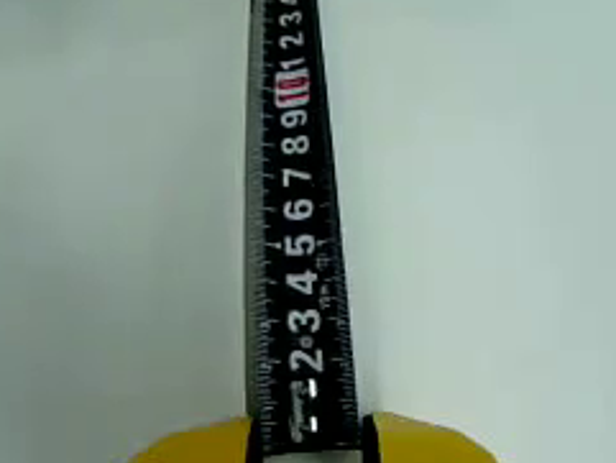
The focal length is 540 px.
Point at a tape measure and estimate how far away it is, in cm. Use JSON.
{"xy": [302, 374], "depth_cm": 11.8}
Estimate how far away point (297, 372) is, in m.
0.118
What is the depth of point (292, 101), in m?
0.161
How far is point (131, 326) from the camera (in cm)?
13.9
